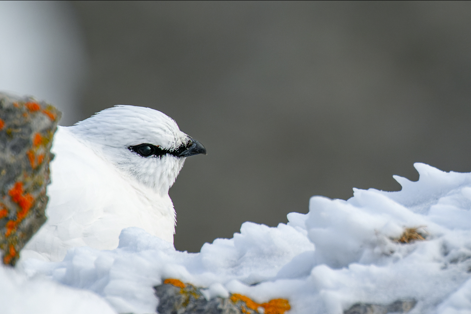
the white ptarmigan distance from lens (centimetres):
36.4
